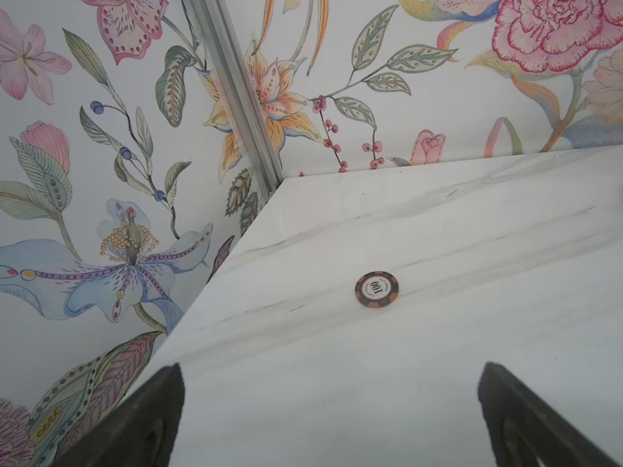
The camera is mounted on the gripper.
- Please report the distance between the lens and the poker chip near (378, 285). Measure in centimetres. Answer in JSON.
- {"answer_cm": 29.3}
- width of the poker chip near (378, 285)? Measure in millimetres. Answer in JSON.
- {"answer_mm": 40}
